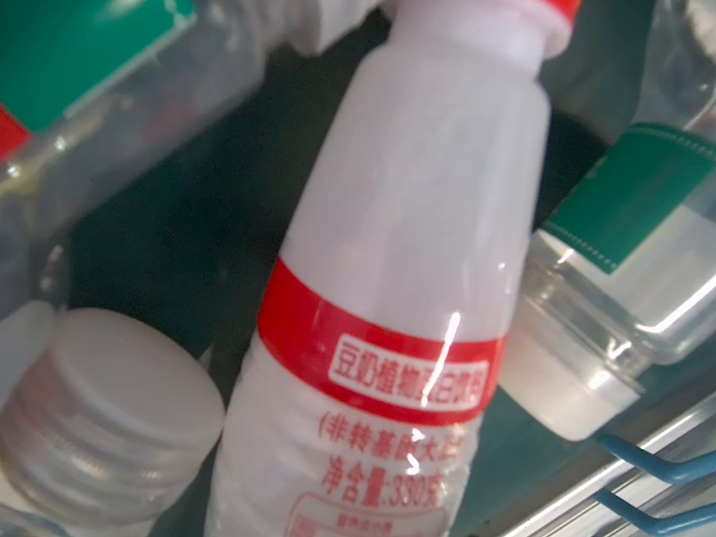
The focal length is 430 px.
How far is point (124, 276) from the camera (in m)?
0.099
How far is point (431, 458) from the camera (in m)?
0.075
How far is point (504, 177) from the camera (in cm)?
6.9
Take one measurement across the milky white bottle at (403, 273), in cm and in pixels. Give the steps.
Actual span ≈ 4.3 cm
Edges: (284, 238), (515, 306)
Span in the image = √((515 - 284)² + (306 - 238)²) = 241 px
